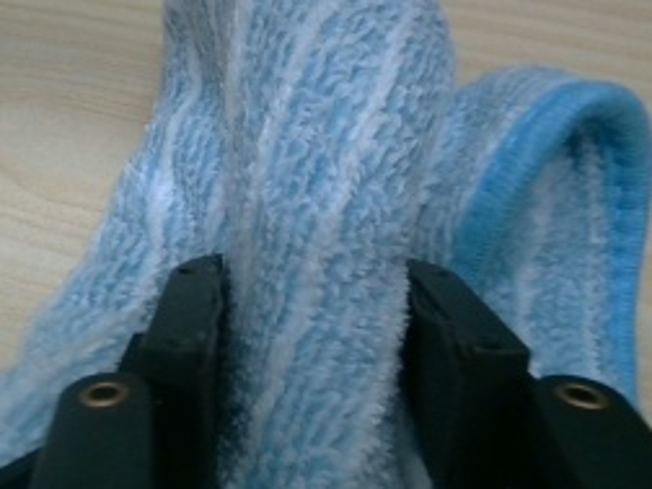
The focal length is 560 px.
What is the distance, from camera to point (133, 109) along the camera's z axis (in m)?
0.146

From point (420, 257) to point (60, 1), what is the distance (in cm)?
13.7

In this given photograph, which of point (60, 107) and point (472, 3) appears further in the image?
point (472, 3)

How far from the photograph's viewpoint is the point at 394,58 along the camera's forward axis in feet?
0.291

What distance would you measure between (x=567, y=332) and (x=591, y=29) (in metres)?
0.117

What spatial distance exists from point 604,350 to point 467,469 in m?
0.049

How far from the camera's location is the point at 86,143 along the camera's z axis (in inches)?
5.45

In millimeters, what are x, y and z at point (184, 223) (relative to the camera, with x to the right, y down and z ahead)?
(-27, -4, 107)

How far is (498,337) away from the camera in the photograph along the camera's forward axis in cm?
7.5

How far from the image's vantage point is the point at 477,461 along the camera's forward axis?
0.076 meters

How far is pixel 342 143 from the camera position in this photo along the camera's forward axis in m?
0.084

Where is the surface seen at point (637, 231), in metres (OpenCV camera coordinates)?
(0.058, -0.002, 0.113)

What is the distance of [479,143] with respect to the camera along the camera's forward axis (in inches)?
3.92

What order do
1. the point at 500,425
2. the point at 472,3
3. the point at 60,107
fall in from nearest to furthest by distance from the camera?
the point at 500,425, the point at 60,107, the point at 472,3

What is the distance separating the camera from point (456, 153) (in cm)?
10.0

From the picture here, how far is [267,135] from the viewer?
3.35 inches

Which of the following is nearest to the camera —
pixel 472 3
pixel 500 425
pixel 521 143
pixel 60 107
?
pixel 500 425

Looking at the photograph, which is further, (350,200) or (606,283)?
(606,283)

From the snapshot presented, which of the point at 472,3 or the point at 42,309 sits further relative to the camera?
the point at 472,3

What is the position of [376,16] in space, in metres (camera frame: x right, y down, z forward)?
(0.007, -0.035, 0.090)

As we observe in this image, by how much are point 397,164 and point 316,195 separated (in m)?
0.013

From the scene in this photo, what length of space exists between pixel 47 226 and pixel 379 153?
0.276 ft

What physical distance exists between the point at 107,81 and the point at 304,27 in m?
0.083
